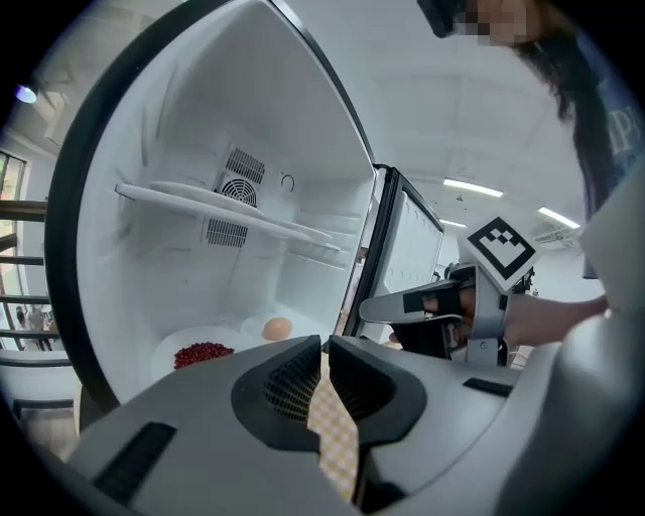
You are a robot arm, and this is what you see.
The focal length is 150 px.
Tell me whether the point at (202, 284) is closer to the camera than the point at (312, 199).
Yep.

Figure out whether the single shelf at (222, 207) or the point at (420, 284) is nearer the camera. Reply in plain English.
From the camera's viewpoint, the closer of the point at (420, 284) and the single shelf at (222, 207) is the single shelf at (222, 207).

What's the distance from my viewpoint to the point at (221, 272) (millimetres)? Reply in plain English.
The camera is separated from the point at (221, 272) by 286 millimetres.

